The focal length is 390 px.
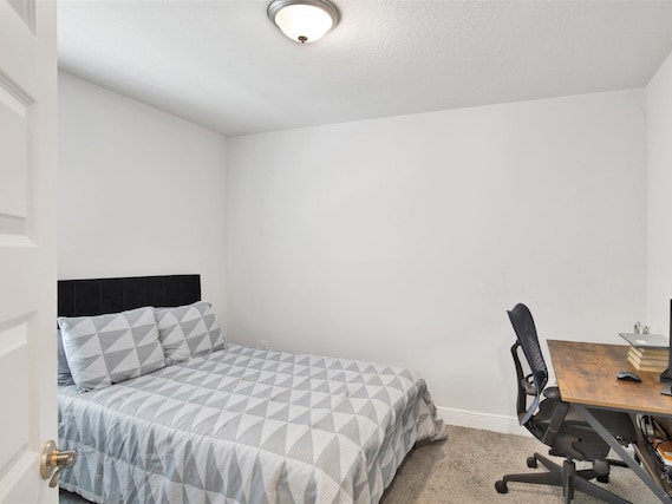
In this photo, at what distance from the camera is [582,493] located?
6.96ft

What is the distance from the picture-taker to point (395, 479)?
233 cm

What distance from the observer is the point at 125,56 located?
2.33 meters

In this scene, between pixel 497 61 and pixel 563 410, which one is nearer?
pixel 563 410

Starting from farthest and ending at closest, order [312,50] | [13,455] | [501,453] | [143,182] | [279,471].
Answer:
1. [143,182]
2. [501,453]
3. [312,50]
4. [279,471]
5. [13,455]

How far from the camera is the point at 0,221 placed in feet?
2.08

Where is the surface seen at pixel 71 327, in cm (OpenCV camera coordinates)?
(-156, 45, 236)

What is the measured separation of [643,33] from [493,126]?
3.49 ft

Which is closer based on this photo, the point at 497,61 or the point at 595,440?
the point at 595,440

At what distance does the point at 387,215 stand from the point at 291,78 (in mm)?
1318

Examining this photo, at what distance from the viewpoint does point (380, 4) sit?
5.79 ft

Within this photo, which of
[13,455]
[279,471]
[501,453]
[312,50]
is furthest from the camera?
[501,453]

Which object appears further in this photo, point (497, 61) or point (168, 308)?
point (168, 308)

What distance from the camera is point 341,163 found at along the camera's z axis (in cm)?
346

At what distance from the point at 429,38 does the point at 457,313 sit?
1.96 metres

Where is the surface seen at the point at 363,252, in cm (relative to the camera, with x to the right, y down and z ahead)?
(24, 0, 338)

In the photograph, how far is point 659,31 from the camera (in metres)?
1.91

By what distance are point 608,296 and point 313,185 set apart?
2481 millimetres

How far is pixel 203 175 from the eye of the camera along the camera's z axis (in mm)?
3724

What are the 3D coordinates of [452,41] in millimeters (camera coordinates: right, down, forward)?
(630, -1128, 2060)

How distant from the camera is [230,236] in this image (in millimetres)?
4002

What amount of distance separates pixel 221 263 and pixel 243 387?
1.83 metres

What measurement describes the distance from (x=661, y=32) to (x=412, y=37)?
126 cm
